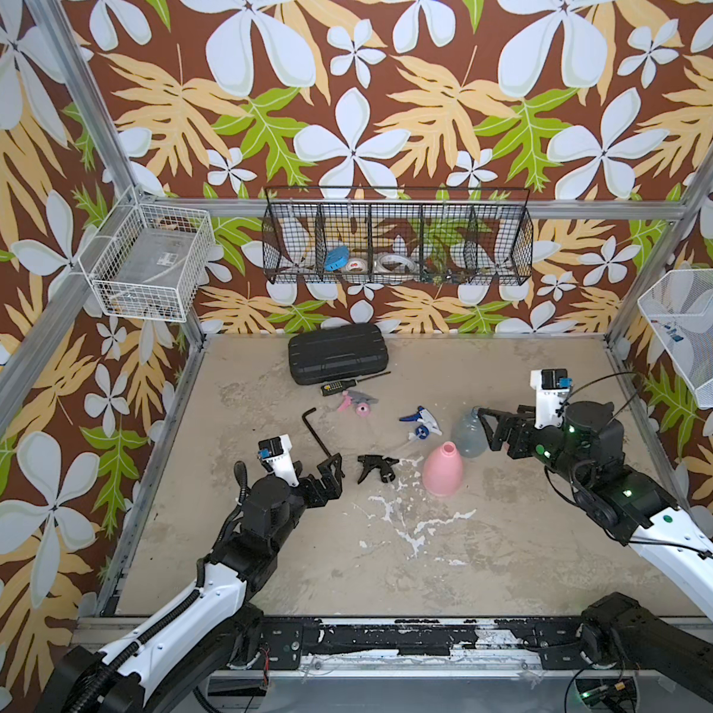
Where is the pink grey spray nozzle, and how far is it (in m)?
(362, 402), 1.069 m
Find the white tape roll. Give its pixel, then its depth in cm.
(396, 262), 100.5 cm
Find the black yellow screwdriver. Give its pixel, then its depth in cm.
(337, 387), 109.7 cm
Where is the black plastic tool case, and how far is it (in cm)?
(343, 352), 111.4 cm
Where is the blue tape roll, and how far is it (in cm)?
(334, 257), 98.9 cm
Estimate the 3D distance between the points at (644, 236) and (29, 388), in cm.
125.1
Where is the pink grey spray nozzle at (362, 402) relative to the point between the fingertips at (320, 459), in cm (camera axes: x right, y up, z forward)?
7.1, 9.9, 22.5
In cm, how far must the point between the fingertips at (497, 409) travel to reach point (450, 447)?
14.1
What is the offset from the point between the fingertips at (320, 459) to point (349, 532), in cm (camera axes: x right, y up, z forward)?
5.1, -16.3, 6.0
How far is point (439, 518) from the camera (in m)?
0.906
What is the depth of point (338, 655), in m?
0.750
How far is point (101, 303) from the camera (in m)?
0.795
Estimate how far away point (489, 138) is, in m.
0.853
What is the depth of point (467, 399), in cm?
109.8
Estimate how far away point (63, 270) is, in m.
0.748
